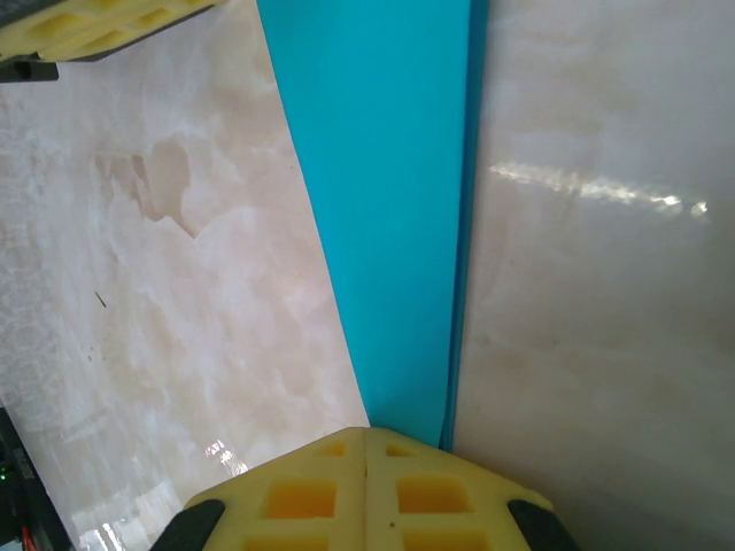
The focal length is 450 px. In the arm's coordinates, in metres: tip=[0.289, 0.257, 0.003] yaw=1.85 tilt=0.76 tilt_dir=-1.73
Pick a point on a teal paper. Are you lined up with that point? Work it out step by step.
Teal paper: pixel (371, 74)
Going straight down, the gripper lands at: (372, 450)
Gap right in the image ≈ 0.006 m
Gap up in the image ≈ 0.071 m
Image right, in the arm's axes = (cos(yaw), sin(yaw)) = (cos(1.85), sin(1.85)) = (-0.276, 0.961)
Image up, in the arm's axes = (-sin(yaw), cos(yaw)) = (-0.961, -0.276)
Move = gap right × image right + gap up × image up = 0.006 × (-0.276, 0.961) + 0.071 × (-0.961, -0.276) = (-0.070, -0.014) m
New position = tip + move = (0.289, 0.257) + (-0.070, -0.014) = (0.219, 0.243) m
Length of the move = √((-0.070)² + (-0.014)²) = 0.071 m
Lined up (within 0.02 m)? 0.071 ≥ 0.02, so no
